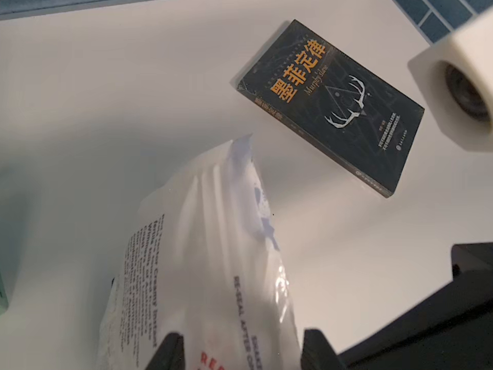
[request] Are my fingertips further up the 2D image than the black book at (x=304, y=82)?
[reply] No.
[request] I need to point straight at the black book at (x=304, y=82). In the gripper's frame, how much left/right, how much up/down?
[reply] The gripper should go 2.9 inches to the right and 1.7 inches down.
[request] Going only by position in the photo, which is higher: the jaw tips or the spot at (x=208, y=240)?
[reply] The spot at (x=208, y=240) is higher in the photo.
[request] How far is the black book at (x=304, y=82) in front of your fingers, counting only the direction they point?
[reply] Looks like 13.4 inches.
